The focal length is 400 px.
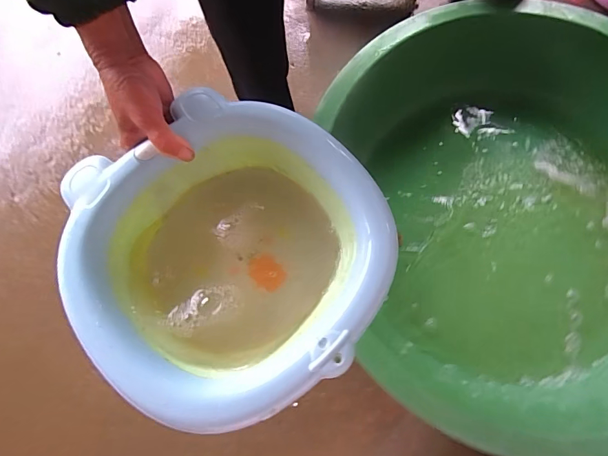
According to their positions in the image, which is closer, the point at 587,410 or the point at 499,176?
the point at 587,410

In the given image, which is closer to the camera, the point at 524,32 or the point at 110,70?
the point at 110,70

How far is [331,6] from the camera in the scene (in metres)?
0.917

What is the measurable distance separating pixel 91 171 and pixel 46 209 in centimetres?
54.9

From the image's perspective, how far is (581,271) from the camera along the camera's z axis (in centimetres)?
70.1

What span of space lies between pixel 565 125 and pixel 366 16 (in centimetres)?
52.4

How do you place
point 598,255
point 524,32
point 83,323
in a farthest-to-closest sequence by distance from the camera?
point 524,32 → point 598,255 → point 83,323

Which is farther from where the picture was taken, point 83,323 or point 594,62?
point 594,62

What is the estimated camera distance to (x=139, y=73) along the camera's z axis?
384mm

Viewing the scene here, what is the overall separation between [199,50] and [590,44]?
0.843 meters

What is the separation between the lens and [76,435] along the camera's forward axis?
0.777 metres

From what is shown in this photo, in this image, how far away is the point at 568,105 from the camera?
0.758 m

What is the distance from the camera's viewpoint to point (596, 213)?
719 millimetres

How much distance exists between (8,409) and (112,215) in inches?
22.39

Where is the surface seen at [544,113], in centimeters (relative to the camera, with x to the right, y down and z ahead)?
(52.2, -24.9, 79.1)

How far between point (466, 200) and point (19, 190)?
0.885m

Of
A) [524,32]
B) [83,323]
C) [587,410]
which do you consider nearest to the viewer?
[83,323]

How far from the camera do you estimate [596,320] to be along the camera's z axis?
0.684m

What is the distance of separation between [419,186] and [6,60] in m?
0.953

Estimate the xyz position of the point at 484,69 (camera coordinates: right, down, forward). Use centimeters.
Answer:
(41.9, -36.7, 85.0)

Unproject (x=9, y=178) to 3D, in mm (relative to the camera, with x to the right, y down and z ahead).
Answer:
(-576, -108, 876)

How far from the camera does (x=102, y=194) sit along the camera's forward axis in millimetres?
393

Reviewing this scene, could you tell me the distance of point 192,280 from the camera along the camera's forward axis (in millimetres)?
420
